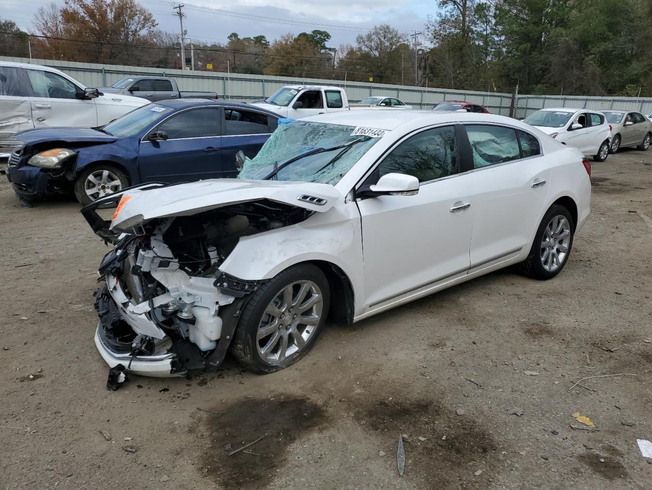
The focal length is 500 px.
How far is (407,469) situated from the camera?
258 cm

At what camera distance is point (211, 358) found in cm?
311

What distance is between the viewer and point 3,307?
14.1 ft

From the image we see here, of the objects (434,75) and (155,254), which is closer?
(155,254)

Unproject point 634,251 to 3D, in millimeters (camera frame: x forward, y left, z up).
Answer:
(6405, -3959, -80)

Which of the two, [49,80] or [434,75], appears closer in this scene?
[49,80]

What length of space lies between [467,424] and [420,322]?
135 centimetres

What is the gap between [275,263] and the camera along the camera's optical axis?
3.12 meters

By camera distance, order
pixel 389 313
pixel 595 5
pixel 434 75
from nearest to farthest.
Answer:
pixel 389 313, pixel 595 5, pixel 434 75

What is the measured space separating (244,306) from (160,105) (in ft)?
18.9

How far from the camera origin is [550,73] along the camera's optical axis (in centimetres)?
4872

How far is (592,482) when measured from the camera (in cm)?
250

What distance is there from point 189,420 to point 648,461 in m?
2.53

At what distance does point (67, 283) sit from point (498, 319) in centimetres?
403

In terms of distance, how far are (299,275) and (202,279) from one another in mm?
611

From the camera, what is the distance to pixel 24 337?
12.5 ft

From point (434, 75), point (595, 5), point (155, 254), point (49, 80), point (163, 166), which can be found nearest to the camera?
point (155, 254)

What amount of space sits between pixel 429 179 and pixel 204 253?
1854mm

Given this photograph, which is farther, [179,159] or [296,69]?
[296,69]

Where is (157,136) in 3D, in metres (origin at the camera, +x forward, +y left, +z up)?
(7.24, 2.42, 1.56)

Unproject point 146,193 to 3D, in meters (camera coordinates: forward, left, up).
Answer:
(3.43, 1.22, 0.35)

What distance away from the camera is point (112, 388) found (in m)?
3.18

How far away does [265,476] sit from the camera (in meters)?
2.52
